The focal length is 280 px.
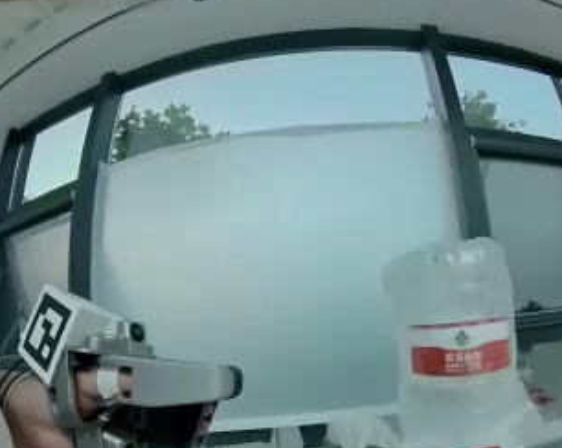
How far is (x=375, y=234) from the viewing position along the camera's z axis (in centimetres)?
106.9

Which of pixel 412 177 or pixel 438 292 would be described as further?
pixel 412 177

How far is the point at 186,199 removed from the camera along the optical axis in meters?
1.29

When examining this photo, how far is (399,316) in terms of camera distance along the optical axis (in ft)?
1.65

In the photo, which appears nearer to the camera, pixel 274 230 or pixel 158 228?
pixel 274 230

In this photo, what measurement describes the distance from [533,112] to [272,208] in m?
1.52

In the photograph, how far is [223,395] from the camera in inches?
7.30

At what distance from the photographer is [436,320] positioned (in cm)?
42.2

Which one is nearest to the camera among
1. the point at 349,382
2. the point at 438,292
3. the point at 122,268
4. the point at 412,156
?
the point at 438,292

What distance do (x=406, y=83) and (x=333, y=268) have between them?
1.00m

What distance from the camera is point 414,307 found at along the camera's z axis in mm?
467

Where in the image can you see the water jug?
(458, 347)

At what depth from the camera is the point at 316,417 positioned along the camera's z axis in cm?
89.7

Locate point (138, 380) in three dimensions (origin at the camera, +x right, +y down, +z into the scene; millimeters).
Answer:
(-113, 108, 183)

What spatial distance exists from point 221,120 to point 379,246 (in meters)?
0.96

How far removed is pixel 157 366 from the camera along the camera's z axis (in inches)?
7.42

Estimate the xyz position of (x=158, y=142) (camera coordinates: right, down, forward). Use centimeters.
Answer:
(-61.6, -42.5, 145.7)

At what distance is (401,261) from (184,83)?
5.041ft
